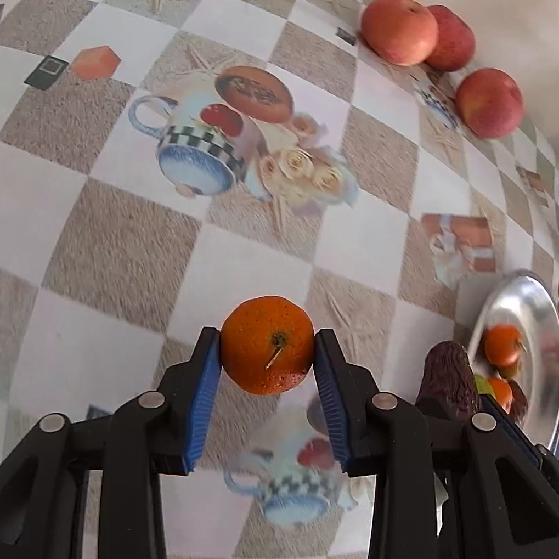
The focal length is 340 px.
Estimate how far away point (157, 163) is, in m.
0.170
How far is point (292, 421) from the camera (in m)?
0.164
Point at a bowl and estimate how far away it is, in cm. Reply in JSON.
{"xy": [545, 327], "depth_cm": 25.5}
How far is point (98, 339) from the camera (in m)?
0.140
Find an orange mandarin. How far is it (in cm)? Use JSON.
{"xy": [267, 344], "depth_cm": 11.0}
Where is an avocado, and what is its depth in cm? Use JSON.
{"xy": [447, 380], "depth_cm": 12.4}
